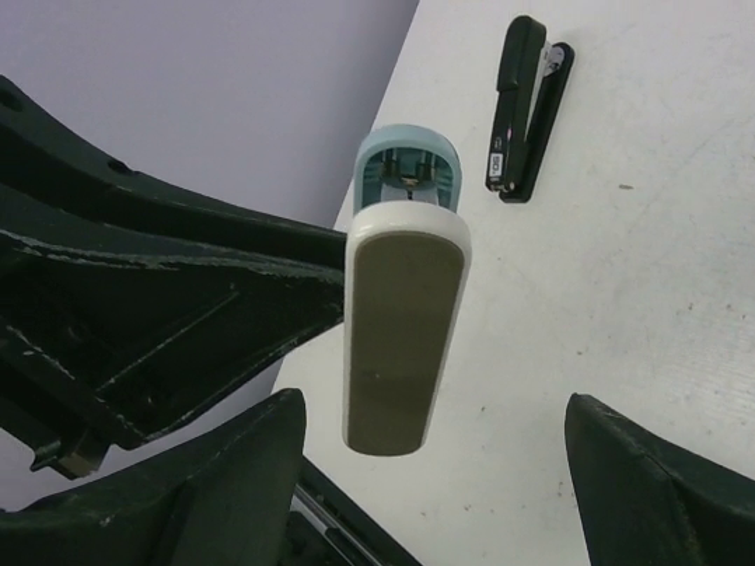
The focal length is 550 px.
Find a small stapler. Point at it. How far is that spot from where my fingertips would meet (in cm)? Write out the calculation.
Where the fingertips would meet: pixel (434, 403), depth ≈ 14.9 cm
Small stapler: pixel (534, 70), depth ≈ 46.6 cm
Ahead = object depth − fingertip depth = 46.6 − 14.9 = 31.7 cm
Right of the fingertips ≈ 7.9 cm
Down from the fingertips ≈ -24.3 cm
Total distance = √(ahead² + right² + down²) = √(31.7² + 7.9² + (-24.3)²) = 40.7 cm
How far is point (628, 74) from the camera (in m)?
0.44
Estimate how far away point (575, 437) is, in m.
0.14
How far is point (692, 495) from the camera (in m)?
0.08
